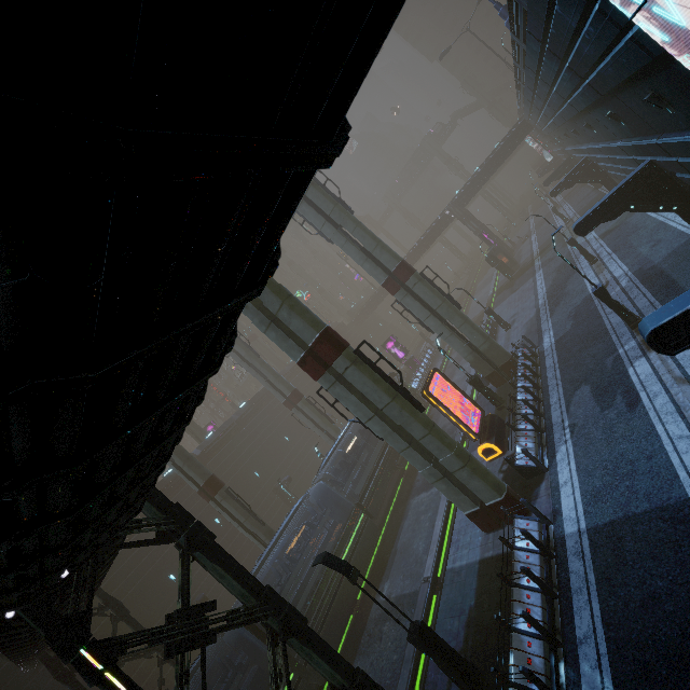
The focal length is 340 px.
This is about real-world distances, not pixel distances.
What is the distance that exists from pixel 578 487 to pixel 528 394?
22.5 feet

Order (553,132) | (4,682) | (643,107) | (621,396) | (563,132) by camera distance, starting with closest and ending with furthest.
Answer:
(643,107)
(621,396)
(4,682)
(563,132)
(553,132)

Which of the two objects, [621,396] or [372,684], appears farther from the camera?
[621,396]

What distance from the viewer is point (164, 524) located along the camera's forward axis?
26.3 feet

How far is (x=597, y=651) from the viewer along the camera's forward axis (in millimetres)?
8078

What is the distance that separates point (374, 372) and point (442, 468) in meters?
4.76

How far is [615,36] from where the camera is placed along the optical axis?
7.71 m

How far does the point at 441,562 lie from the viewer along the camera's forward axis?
16156 mm

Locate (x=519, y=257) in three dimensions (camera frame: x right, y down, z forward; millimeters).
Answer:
(23594, -11907, 46750)

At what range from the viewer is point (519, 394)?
1830cm

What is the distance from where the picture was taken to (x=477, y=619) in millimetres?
11328

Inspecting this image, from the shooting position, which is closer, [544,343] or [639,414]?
[639,414]

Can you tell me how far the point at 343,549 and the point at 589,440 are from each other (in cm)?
1393

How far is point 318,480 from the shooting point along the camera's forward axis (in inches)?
1645

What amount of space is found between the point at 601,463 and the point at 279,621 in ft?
36.9

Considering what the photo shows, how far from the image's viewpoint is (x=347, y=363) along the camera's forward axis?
42.0 feet

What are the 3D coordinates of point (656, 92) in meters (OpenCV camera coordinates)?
(8.35, -6.79, 9.27)

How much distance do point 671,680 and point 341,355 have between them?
10.8m

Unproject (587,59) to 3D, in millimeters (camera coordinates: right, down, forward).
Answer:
(7153, -8427, 10195)

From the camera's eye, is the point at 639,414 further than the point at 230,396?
No

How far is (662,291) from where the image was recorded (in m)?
15.9

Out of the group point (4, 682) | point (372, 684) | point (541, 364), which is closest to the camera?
point (372, 684)

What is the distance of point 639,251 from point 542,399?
1154 centimetres
